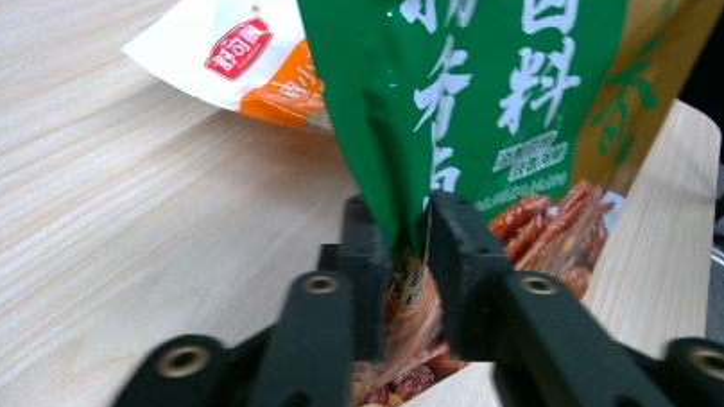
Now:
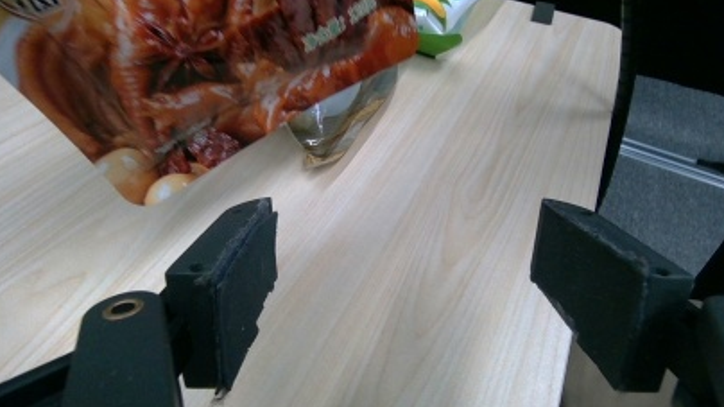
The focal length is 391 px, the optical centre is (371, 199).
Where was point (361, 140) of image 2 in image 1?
hidden
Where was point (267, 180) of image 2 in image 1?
hidden
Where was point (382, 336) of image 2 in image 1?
out of view
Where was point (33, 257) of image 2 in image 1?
[70, 318]
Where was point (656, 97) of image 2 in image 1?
hidden
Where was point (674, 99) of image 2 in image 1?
hidden
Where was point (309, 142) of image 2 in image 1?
hidden
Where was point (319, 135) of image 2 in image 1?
hidden
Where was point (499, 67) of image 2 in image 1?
hidden
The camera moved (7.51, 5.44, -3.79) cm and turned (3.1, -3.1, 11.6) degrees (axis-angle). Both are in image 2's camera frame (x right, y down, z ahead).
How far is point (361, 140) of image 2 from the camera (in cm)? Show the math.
In image 1: hidden, so can't triangulate
Depth by eye ≈ 27.6 cm
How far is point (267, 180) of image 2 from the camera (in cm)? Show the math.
In image 1: hidden, so can't triangulate
Depth by eye ≈ 25.0 cm
